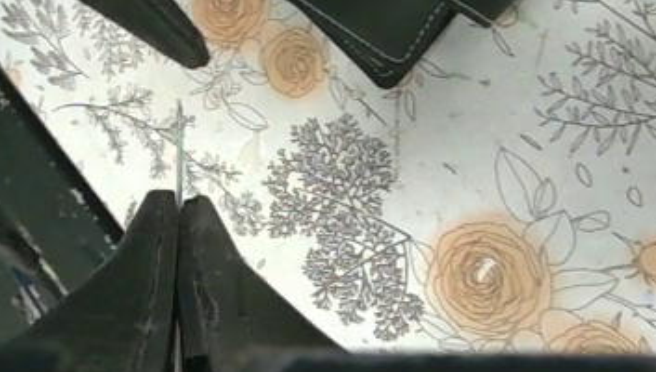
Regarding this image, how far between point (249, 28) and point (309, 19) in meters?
0.027

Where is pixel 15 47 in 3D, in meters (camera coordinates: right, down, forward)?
(-0.160, -0.071, 0.390)

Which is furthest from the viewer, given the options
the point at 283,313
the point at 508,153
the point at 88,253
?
the point at 88,253

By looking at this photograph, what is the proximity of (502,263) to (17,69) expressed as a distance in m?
0.253

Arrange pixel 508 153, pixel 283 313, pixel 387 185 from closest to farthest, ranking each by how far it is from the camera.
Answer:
pixel 283 313, pixel 508 153, pixel 387 185

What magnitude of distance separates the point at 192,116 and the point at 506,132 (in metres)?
0.131

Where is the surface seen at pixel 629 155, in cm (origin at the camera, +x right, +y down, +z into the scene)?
(9.0, -1.0, 26.3)

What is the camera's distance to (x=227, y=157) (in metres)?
0.332

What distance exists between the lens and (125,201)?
36.0 cm

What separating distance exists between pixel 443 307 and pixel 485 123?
66 mm

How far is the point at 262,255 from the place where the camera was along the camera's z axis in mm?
328

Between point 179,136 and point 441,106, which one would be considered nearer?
point 441,106

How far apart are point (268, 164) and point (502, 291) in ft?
0.326

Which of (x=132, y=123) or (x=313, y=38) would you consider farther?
(x=132, y=123)

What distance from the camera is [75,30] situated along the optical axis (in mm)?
369

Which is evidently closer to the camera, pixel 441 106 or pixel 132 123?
pixel 441 106

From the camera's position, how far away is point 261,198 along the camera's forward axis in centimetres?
32.6

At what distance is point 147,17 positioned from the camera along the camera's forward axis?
0.605 feet

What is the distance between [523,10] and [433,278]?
96 millimetres

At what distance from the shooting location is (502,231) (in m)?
0.283

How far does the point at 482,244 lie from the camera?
28.6 cm

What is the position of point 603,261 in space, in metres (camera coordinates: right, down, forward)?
(0.083, 0.022, 0.269)

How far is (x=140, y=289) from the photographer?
0.307ft
